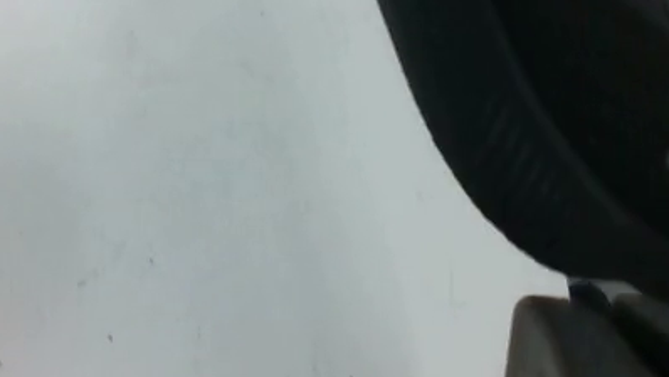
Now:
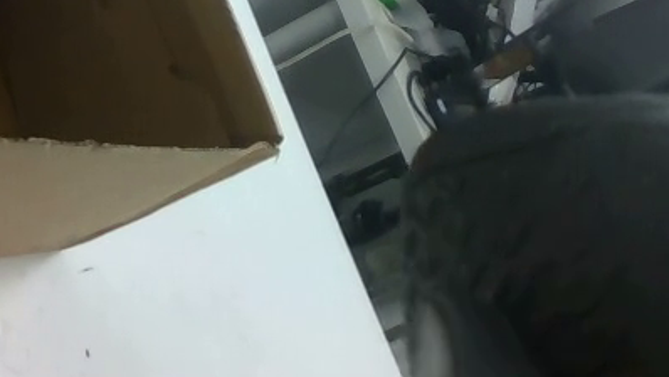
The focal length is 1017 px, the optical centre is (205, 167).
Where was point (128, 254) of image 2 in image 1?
out of view
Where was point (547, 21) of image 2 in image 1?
out of view
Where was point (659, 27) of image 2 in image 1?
out of view
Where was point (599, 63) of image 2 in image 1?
out of view
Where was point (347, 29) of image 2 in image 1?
out of view
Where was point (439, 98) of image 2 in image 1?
out of view
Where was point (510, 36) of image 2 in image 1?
out of view
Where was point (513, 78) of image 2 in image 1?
out of view
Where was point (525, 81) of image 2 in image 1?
out of view
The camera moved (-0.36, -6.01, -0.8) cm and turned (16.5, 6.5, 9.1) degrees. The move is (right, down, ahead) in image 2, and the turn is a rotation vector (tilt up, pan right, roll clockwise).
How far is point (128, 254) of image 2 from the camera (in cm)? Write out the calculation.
Match in image 1: out of view, so can't triangulate
Depth by eye ≈ 54.9 cm
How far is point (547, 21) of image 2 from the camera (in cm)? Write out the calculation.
Match in image 1: out of view, so can't triangulate
Depth by eye ≈ 201.6 cm
